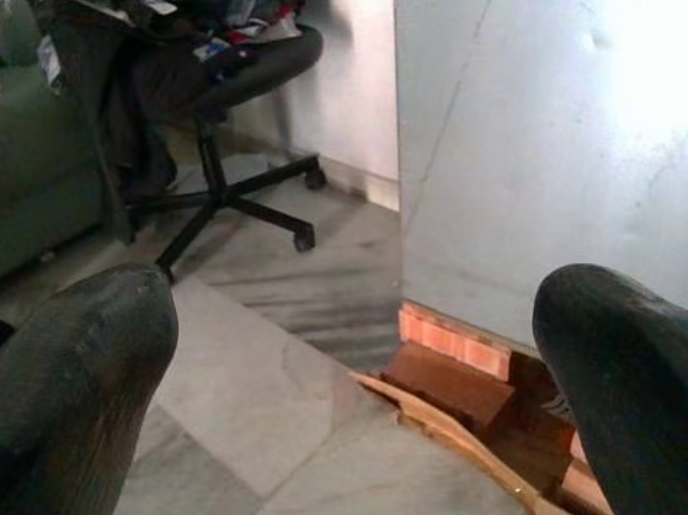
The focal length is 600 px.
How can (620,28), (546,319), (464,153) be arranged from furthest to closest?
(464,153), (620,28), (546,319)

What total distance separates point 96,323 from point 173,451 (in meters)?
0.987

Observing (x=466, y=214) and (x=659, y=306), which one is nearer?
(x=659, y=306)

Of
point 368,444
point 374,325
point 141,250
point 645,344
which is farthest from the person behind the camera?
point 141,250

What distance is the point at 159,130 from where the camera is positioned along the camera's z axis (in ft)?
3.537

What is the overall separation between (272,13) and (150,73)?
0.312 metres

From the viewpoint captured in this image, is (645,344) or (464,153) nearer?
(645,344)

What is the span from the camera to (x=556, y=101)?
613mm

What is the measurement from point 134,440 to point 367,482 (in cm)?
87.6

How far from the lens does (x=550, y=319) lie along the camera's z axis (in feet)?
0.323

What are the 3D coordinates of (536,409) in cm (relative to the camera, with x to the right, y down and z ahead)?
(30.8, 24.5, 96.1)

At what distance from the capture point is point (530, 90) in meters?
0.624

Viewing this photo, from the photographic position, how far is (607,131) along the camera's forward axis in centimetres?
60.0

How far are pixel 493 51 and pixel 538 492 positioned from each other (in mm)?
599

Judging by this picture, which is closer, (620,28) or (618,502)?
(618,502)

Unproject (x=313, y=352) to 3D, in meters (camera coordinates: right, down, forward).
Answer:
(-0.060, 0.182, 1.128)

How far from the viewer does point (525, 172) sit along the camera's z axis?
675 mm

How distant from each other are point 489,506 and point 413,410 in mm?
176

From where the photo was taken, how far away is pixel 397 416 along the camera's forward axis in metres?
0.985

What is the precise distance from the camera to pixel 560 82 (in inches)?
23.70

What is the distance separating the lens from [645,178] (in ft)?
1.975

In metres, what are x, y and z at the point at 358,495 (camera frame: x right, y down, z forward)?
(0.021, 0.358, 0.887)
